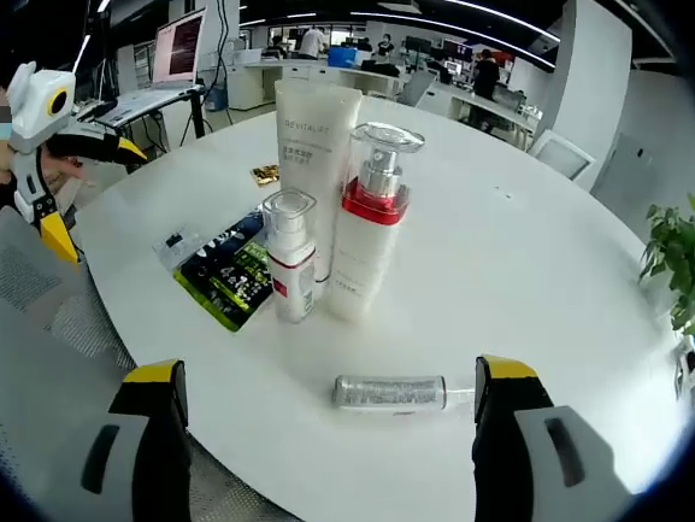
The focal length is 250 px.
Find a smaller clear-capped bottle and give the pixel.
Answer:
(290, 259)

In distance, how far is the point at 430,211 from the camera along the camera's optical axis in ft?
1.215

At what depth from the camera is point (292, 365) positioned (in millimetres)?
195

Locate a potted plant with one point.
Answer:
[678,262]

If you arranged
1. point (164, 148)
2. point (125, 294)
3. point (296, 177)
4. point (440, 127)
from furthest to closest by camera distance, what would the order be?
1. point (164, 148)
2. point (440, 127)
3. point (125, 294)
4. point (296, 177)

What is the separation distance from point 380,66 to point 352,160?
8.622 ft

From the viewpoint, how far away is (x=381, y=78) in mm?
2356

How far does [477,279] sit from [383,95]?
9.226ft

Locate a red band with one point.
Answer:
(371, 206)

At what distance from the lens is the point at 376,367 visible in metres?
0.203

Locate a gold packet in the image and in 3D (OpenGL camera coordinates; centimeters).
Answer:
(265, 174), at (-13.8, 14.7, -39.9)

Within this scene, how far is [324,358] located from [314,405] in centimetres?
4.2

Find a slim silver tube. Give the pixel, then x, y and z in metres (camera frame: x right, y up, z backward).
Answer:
[393, 392], at (0.034, -0.095, -0.164)

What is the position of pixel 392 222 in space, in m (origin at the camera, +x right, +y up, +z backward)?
(0.026, 0.022, -0.144)

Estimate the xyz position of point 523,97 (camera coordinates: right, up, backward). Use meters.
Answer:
(2.475, 2.186, -2.312)

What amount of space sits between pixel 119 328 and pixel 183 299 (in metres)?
0.087

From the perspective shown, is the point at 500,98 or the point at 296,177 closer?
the point at 296,177

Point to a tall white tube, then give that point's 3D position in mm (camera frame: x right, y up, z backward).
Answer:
[314, 154], at (-19, 63, -142)

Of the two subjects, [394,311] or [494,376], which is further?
[394,311]

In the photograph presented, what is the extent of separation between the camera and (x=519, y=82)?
312.5 cm

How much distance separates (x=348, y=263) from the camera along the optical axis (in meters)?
0.177

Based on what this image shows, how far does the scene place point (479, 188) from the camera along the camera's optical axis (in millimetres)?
455

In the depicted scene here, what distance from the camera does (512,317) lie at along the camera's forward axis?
0.816ft
